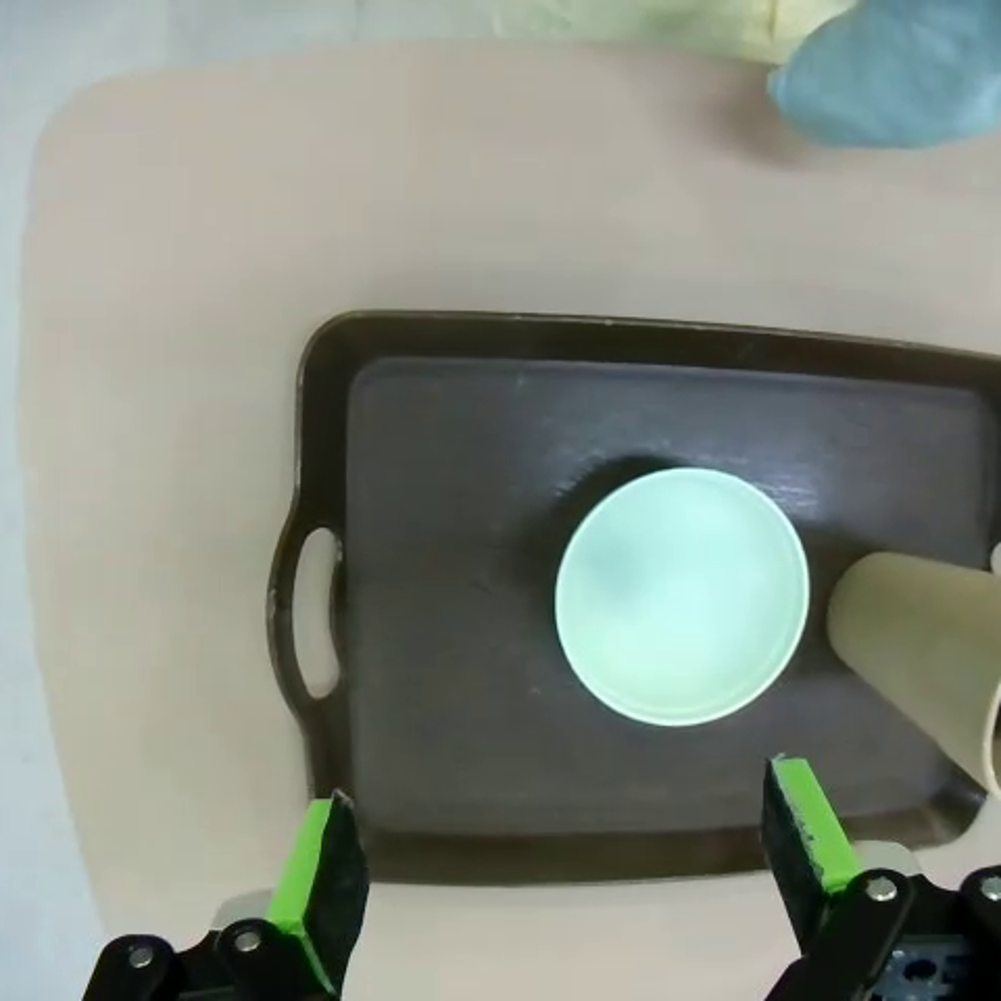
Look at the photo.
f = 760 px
Operator: If someone blew on the tall brown matte cup from the side facing away from the middle of the photo, which way would it drift in the image, left or right?
A: right
B: left
Robot: B
Operator: Rotating the image by a half turn, which half holds the tall brown matte cup, right or left?
A: right
B: left
Robot: B
Operator: Suppose the bowl at (685, 593) and a cup placed at the exact middle of the image trade positions. Which way does the bowl at (685, 593) travel, left or right?
A: right
B: left
Robot: B
